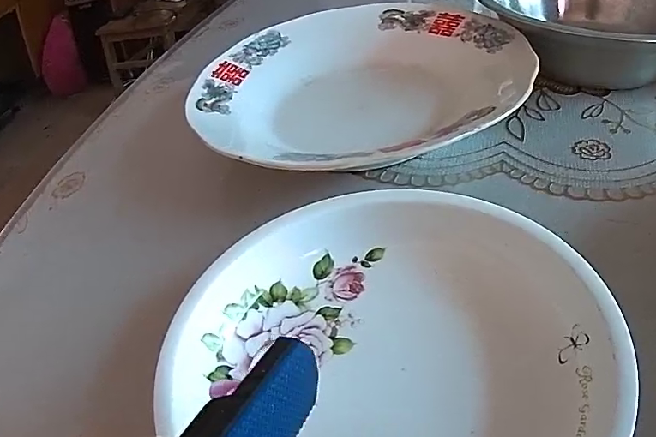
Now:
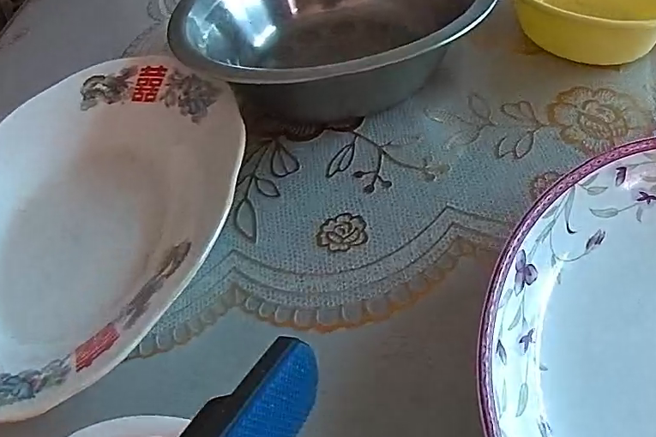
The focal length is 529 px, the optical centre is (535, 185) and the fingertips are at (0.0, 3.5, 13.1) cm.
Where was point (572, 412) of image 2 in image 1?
out of view
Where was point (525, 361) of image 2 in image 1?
out of view
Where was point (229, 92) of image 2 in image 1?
[522, 38]
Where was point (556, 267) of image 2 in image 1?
out of view
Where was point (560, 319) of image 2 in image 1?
out of view
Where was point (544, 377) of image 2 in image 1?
out of view
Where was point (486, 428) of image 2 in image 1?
out of view
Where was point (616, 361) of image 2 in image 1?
out of view
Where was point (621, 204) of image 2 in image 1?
out of view
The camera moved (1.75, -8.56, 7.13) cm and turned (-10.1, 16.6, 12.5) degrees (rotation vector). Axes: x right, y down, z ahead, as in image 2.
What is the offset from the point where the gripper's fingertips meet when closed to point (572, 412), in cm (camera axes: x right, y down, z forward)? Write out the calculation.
Same point in image 1: out of view, so can't triangulate
Estimated depth ~ 15.8 cm
Right of the camera ~ 1.2 cm
Down from the camera ~ 7.3 cm
From the fingertips = (right, down, depth) - fingertips = (1.2, 7.3, 15.8) - (0.0, 3.5, 13.1) = (1.2, 3.8, 2.7) cm
Between the fingers? no
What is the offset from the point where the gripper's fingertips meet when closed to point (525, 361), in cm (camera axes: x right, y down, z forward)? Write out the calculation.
Same point in image 1: out of view, so can't triangulate
Estimated depth ~ 16.3 cm
Right of the camera ~ -0.3 cm
Down from the camera ~ 5.7 cm
From the fingertips = (right, down, depth) - fingertips = (-0.3, 5.7, 16.3) - (0.0, 3.5, 13.1) = (-0.3, 2.2, 3.2) cm
Between the fingers? no
